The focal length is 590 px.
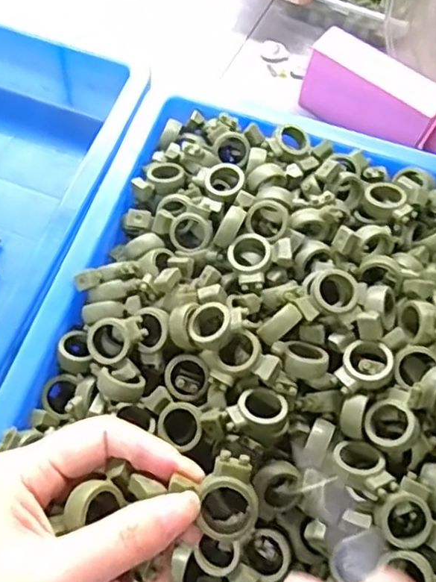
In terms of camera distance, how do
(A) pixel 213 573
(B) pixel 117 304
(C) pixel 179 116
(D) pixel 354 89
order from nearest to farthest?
(A) pixel 213 573 < (B) pixel 117 304 < (C) pixel 179 116 < (D) pixel 354 89

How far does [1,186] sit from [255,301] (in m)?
0.245

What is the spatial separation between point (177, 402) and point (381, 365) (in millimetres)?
114

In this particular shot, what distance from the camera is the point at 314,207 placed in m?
0.376

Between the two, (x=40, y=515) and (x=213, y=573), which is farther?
(x=213, y=573)

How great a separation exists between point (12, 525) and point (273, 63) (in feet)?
1.494

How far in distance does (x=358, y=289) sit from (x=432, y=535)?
130mm

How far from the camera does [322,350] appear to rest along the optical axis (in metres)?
0.347

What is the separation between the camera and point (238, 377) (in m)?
0.338

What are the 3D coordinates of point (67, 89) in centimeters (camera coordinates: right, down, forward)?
(-12.7, -16.9, 48.1)

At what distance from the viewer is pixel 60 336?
1.170 feet

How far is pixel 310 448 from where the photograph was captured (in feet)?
1.098

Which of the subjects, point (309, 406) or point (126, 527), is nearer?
point (126, 527)

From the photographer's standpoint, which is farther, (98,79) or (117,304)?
(98,79)

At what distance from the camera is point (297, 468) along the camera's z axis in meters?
0.332

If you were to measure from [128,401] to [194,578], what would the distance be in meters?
0.100

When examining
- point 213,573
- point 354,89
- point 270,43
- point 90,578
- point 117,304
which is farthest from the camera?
point 270,43

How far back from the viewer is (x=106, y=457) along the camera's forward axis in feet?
0.869

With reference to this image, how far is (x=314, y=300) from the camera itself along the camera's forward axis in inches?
13.79

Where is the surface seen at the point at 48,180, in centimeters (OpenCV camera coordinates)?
(-14.0, -9.0, 47.3)

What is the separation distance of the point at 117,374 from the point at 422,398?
0.538 feet

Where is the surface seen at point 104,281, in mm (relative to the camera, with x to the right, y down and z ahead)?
(-70, -6, 361)

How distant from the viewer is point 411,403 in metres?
0.327
